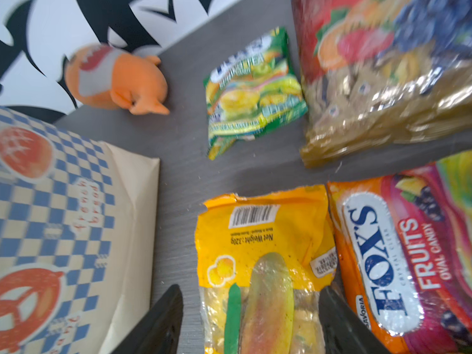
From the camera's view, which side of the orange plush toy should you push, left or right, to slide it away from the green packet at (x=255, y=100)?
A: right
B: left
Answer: A
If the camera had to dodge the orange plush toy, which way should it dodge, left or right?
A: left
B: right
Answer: B
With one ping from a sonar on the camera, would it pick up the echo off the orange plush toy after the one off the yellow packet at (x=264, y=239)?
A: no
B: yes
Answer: B
